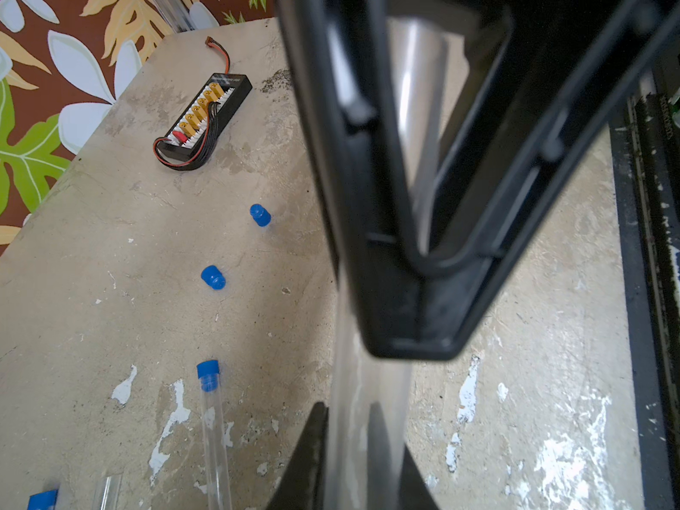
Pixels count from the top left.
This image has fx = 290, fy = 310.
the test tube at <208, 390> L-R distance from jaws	0.11 m left
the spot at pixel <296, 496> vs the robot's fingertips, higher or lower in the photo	lower
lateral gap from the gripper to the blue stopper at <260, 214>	0.09 m left
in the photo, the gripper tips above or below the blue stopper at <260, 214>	below
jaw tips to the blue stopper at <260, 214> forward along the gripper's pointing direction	0.22 m
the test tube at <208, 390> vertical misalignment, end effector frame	0.11 m down
